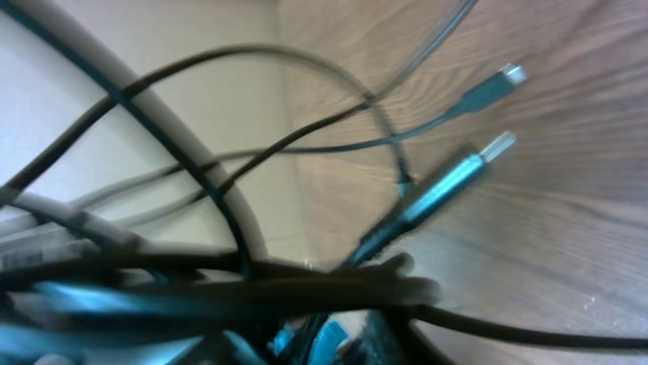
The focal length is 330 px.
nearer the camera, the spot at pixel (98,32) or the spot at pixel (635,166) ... the spot at pixel (635,166)
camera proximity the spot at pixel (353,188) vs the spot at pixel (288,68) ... the spot at pixel (353,188)
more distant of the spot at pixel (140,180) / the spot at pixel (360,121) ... the spot at pixel (140,180)
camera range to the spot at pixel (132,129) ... 755 millimetres
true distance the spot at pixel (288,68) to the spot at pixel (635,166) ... 714 millimetres
